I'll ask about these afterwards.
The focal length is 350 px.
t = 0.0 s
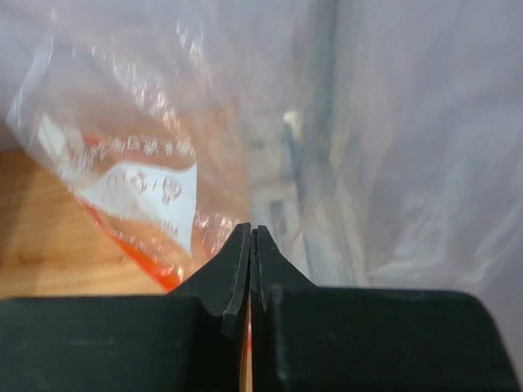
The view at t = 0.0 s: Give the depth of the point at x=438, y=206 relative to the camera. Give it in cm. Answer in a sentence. From the lens, the point at x=438, y=206 is about 21.4 cm away.
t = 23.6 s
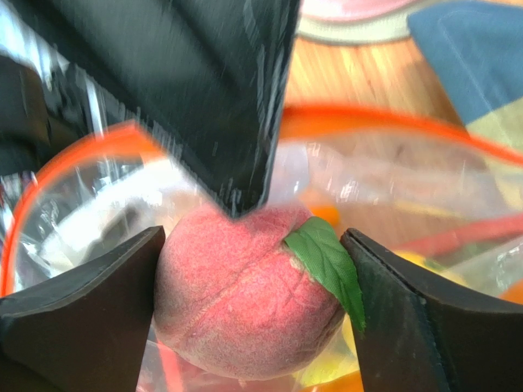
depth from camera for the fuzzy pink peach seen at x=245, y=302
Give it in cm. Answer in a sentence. From the look of it, the fuzzy pink peach seen at x=245, y=302 is 10.5 cm from the camera.
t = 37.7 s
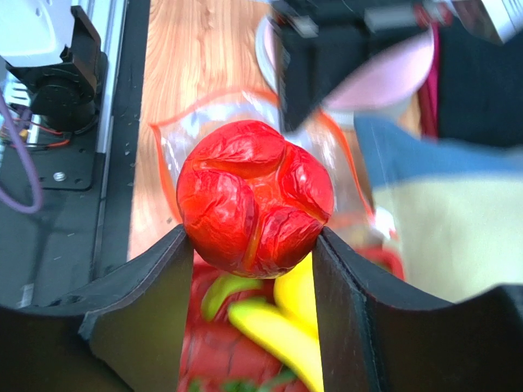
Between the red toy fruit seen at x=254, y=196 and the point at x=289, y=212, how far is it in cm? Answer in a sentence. Measured point to point, the point at x=289, y=212 and the red toy fruit seen at x=254, y=196 are 1.4 cm apart.
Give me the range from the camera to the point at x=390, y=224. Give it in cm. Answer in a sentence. The distance from the camera to the point at x=390, y=224 is 42.6 cm.
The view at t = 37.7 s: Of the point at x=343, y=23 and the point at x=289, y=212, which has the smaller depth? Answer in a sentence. Measured from the camera, the closer of the point at x=343, y=23 and the point at x=289, y=212 is the point at x=289, y=212.
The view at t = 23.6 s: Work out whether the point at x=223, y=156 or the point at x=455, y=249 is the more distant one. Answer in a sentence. Of the two, the point at x=223, y=156 and the point at x=455, y=249, the farther is the point at x=455, y=249.
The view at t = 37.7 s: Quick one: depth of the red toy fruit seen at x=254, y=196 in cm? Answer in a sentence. The scene depth at the red toy fruit seen at x=254, y=196 is 12.8 cm.
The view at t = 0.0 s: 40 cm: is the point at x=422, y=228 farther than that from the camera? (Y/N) N
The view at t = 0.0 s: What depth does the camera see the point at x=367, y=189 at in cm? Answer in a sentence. The distance between the lens and the point at x=367, y=189 is 22.1 cm.
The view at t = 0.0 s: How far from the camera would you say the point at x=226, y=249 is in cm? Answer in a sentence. Measured from the camera, the point at x=226, y=249 is 11.6 cm away.
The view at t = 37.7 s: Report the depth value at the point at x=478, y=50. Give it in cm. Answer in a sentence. The estimated depth of the point at x=478, y=50 from the camera is 58.9 cm.
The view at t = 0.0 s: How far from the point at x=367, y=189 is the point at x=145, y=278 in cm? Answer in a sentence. Taking depth into account, the point at x=145, y=278 and the point at x=367, y=189 are 14.7 cm apart.
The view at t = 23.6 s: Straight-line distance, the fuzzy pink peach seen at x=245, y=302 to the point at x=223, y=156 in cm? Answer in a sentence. The point at x=223, y=156 lies at a distance from the fuzzy pink peach seen at x=245, y=302 of about 4.6 cm.
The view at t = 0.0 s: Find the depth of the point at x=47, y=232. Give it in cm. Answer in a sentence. From the lens, the point at x=47, y=232 is about 23.0 cm away.
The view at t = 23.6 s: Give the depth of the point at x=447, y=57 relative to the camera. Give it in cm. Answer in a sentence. The range from the camera to the point at x=447, y=57 is 27.3 cm.
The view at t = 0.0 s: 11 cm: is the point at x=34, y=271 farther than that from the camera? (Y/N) Y
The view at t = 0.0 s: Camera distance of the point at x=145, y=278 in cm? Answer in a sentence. Along the camera's viewing axis, the point at x=145, y=278 is 20.9 cm out.
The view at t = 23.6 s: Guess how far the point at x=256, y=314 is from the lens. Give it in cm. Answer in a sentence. From where the picture was taken, the point at x=256, y=314 is about 10.4 cm away.
